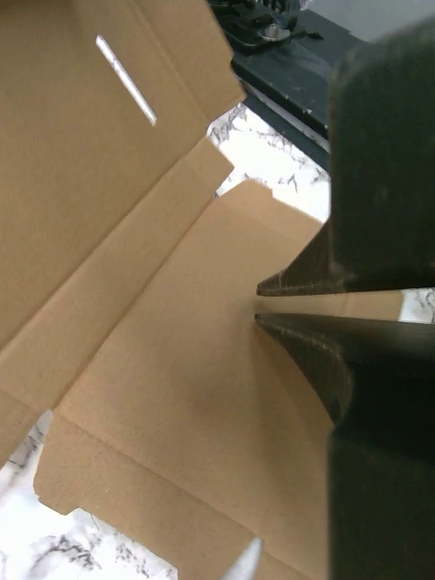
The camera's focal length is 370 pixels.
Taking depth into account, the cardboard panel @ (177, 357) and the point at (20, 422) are 59 mm apart.
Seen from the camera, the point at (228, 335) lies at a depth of 157 mm.
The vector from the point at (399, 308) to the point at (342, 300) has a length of 28 mm.
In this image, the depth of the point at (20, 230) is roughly 131 mm.
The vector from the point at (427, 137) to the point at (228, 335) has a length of 132 mm.
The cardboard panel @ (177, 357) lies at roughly 149 mm from the camera.
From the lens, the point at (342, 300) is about 174 mm away.
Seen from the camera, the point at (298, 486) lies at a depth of 130 mm.
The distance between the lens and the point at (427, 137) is 29 mm.
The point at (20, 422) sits 126 mm from the camera.
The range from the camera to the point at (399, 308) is 174 mm.
